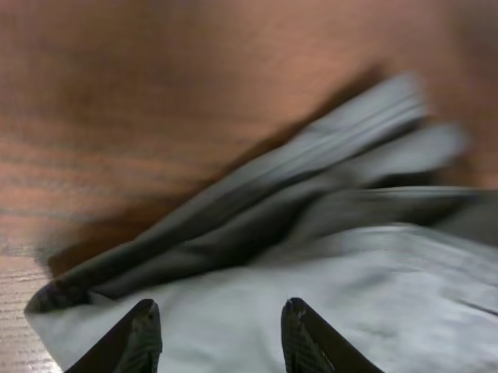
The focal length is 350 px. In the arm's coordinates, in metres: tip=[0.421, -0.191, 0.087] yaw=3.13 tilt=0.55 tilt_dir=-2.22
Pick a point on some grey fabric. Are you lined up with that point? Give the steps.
Grey fabric: at (436, 288)
Going straight down, the gripper lands at: (159, 255)
Error right in the image ≈ 0.186 m
Error up in the image ≈ -0.033 m
Image right, in the arm's axes = (cos(yaw), sin(yaw)) = (cos(3.13), sin(3.13)) = (-1.000, 0.012)
Image up, in the arm's axes = (-sin(yaw), cos(yaw)) = (-0.012, -1.000)
Move = error right * image right + error up * image up = 0.186 * (-1.000, 0.012) + (-0.033) * (-0.012, -1.000) = (-0.186, 0.035) m
Target = tip + move = (0.421, -0.191) + (-0.186, 0.035) = (0.235, -0.156) m
Length of the move = sqrt((-0.186)^2 + 0.035^2) = 0.189 m
Lined up (within 0.02 m)? 0.189 >= 0.02, so no
